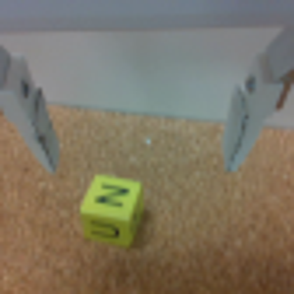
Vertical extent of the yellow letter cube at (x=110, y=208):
3.5 centimeters
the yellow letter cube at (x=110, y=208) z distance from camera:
25.0 centimeters
